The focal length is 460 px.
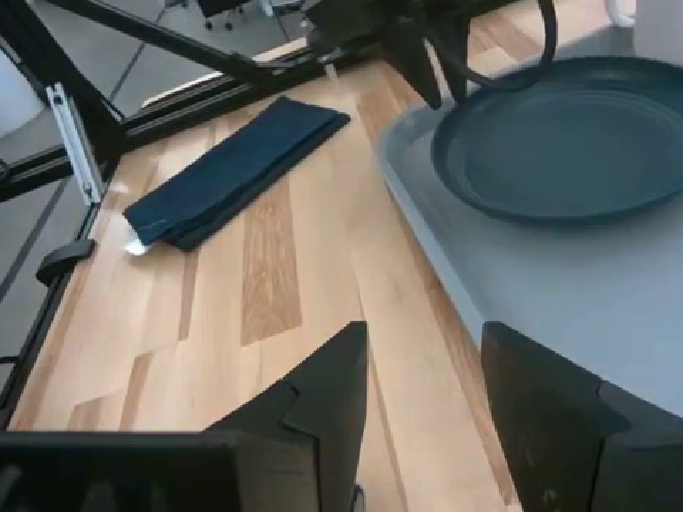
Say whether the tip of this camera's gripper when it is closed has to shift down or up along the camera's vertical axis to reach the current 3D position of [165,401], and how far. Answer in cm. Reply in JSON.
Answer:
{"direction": "down", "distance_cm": 7.7}

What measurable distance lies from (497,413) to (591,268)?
0.708ft

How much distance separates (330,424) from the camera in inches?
2.57

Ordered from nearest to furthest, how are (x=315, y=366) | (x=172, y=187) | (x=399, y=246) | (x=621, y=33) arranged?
(x=315, y=366)
(x=399, y=246)
(x=621, y=33)
(x=172, y=187)

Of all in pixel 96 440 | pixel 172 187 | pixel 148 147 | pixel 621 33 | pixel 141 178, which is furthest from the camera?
pixel 148 147

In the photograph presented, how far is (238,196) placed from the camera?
1.500 feet

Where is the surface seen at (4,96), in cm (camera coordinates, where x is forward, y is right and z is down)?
(355.3, -241.2, -115.2)

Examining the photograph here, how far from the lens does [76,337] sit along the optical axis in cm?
40.1

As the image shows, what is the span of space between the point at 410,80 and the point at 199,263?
23.4 cm

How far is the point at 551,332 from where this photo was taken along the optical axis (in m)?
0.252

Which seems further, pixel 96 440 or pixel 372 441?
pixel 372 441

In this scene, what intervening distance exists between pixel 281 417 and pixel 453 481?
0.621ft

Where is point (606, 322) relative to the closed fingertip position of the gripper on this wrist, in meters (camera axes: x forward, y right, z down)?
(0.136, 0.126, 0.017)

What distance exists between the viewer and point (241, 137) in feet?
1.764

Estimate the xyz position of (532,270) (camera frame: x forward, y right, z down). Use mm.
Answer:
(284, 121, 9)

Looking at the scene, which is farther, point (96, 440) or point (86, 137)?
point (86, 137)

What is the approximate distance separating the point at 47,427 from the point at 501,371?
1.165 feet

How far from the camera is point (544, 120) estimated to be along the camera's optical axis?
37.2 centimetres

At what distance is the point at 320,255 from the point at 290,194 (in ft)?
0.323

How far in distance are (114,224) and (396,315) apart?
36.4 cm

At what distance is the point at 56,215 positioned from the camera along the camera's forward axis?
58.4 centimetres

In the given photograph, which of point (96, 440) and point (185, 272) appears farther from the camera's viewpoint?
point (185, 272)

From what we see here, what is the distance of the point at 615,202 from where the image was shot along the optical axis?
0.291m

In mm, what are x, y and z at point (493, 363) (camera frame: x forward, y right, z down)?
(95, 32, 23)

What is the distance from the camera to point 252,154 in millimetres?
504

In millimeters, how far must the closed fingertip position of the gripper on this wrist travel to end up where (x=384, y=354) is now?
180

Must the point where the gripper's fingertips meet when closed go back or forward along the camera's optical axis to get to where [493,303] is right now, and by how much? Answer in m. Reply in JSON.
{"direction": "forward", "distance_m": 0.170}
